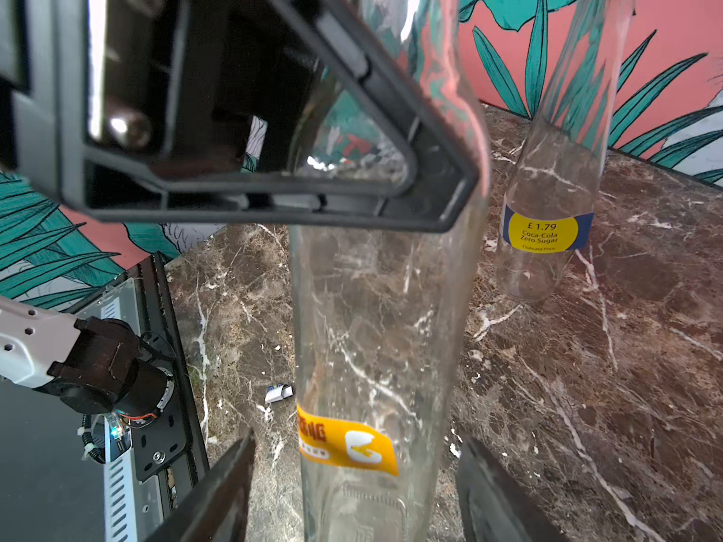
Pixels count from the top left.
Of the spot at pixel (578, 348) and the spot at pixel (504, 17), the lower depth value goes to the spot at pixel (578, 348).
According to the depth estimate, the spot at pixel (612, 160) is 470 millimetres from the camera.
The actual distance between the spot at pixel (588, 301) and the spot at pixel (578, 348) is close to 59 millimetres.
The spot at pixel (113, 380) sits 325 millimetres from the camera.
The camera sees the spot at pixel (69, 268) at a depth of 552 millimetres.
